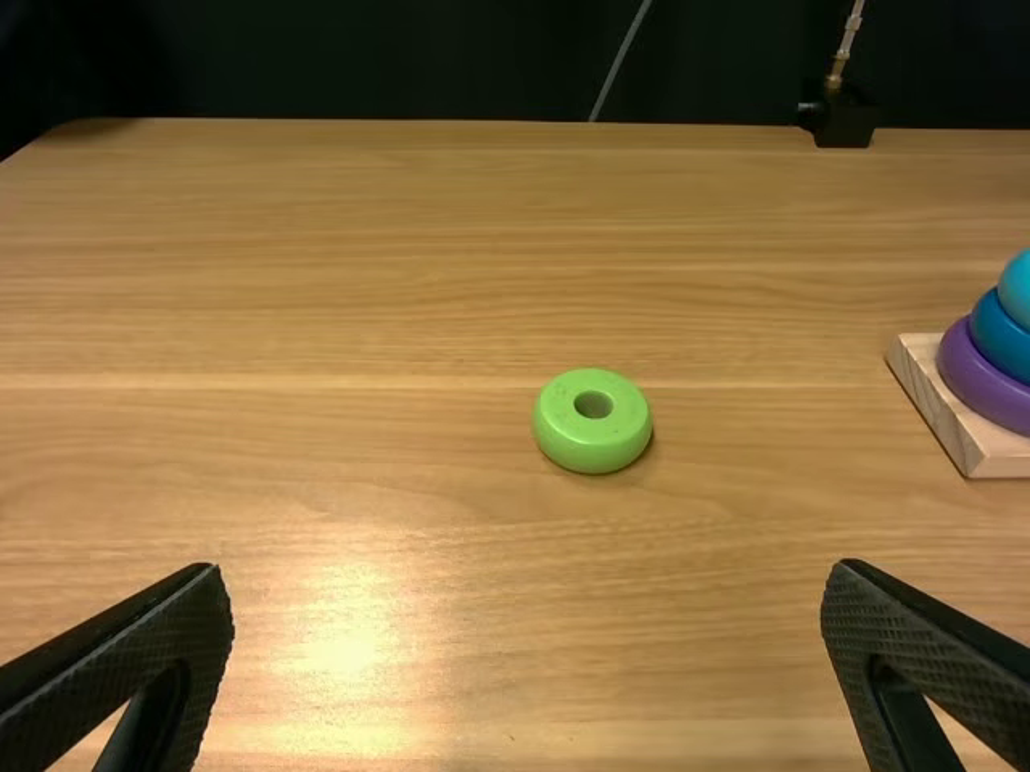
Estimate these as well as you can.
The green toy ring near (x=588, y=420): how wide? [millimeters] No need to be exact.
49 millimeters
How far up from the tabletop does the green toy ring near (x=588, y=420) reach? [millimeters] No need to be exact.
20 millimeters
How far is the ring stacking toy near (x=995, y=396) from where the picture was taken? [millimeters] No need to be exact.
264 millimeters
